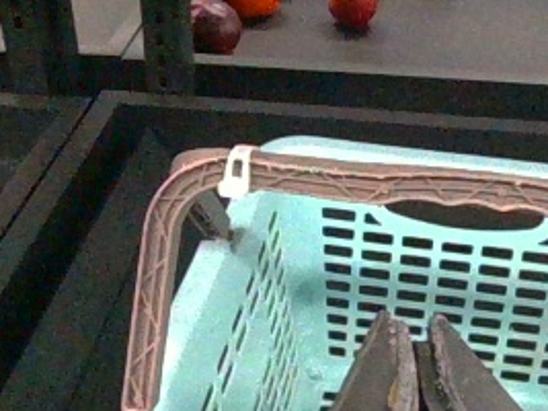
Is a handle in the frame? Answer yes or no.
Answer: Yes.
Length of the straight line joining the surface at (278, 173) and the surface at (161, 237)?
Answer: 5.6 cm.
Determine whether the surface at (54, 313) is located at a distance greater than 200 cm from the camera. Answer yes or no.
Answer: No.
